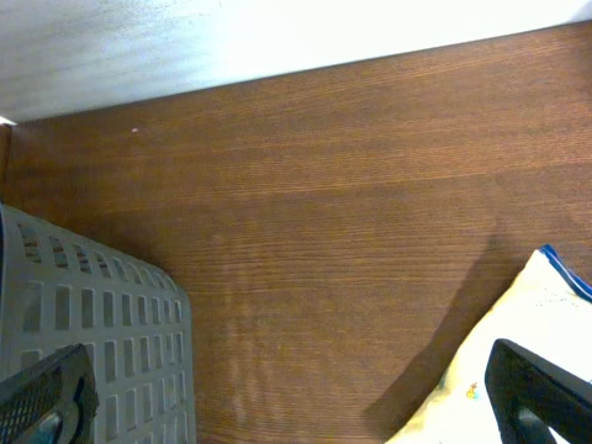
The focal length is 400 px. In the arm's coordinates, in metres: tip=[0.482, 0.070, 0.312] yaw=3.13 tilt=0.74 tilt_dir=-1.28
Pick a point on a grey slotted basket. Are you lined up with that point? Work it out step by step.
Grey slotted basket: at (86, 295)
Going straight down, the gripper lands at: (374, 333)
Gap right in the picture ≈ -0.195 m
Gap up in the picture ≈ 0.027 m
Picture right, in the arm's axes = (cos(yaw), sin(yaw)) = (cos(3.13), sin(3.13)) = (-1.000, 0.012)
Picture up, in the arm's axes = (-sin(yaw), cos(yaw)) = (-0.012, -1.000)
Move = gap right · picture right + gap up · picture up = -0.195 · (-1.000, 0.012) + 0.027 · (-0.012, -1.000) = (0.195, -0.029) m
Goal = tip + move = (0.482, 0.070) + (0.195, -0.029) = (0.677, 0.041) m
Distance to move = √(0.195² + (-0.029)²) = 0.197 m
Lined up (within 0.02 m)? 0.197 ≥ 0.02, so no
